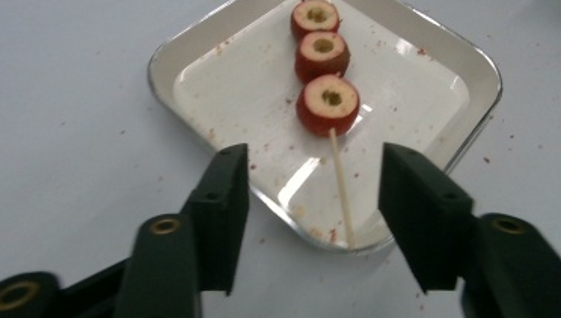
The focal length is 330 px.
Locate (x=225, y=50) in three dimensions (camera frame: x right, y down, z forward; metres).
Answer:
(-0.033, -0.065, 0.195)

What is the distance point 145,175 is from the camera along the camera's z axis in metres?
0.160

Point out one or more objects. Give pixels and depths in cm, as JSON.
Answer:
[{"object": "thin wooden stick", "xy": [343, 189], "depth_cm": 15.9}, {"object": "white dish", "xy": [193, 38], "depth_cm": 18.3}]

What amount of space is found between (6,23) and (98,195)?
0.138 m

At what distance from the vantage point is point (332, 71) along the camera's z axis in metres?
0.173

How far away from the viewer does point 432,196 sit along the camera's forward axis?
0.242ft

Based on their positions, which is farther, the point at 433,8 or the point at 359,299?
the point at 433,8

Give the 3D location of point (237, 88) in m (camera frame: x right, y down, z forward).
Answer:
(-0.024, -0.040, 0.183)

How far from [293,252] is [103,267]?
3.24 inches

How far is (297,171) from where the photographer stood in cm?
16.2

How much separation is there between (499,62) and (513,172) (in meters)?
0.080

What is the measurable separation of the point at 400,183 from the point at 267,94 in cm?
11.0

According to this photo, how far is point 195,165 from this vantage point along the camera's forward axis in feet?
0.538

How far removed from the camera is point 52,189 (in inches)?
6.10

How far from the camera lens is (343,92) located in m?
0.160

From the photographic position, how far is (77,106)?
17.6 centimetres

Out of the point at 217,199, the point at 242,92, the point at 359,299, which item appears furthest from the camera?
the point at 242,92

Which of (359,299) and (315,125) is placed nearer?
(359,299)
